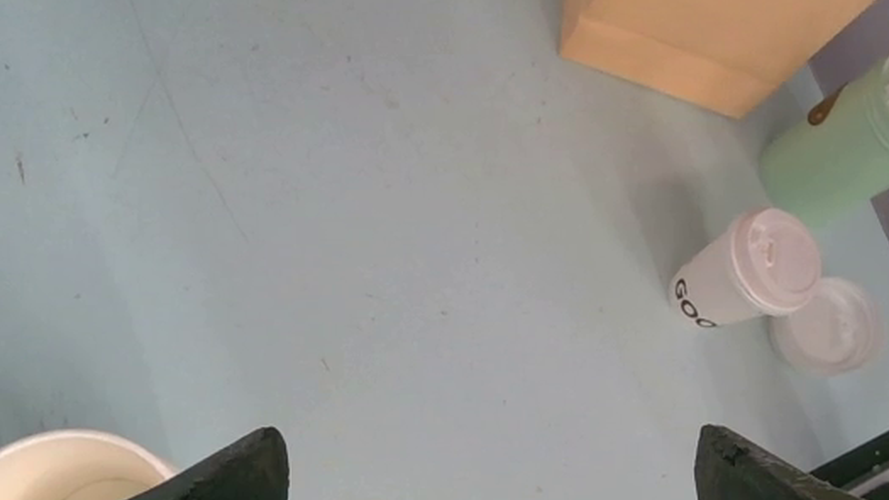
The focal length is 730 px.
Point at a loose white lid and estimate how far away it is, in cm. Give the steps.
Pixel: (830, 322)
Edges: (789, 364), (869, 300)
Size in the image = sqrt((869 - 789)^2 + (364 - 300)^2) = 102 px
Real size: about 10.0 cm
Distance from the camera = focal length * real size / size in the image = 730 * 10.0 / 102 = 71.6 cm
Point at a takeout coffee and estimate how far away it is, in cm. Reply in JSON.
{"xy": [745, 268], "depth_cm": 56.6}
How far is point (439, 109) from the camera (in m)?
0.64
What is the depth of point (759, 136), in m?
0.77
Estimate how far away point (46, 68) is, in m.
0.53
